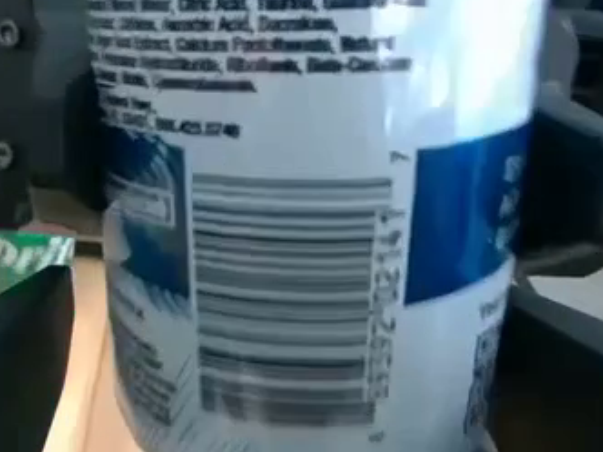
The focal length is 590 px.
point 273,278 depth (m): 0.07
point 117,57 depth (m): 0.07
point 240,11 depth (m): 0.06
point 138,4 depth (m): 0.07
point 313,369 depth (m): 0.07
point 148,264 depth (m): 0.08
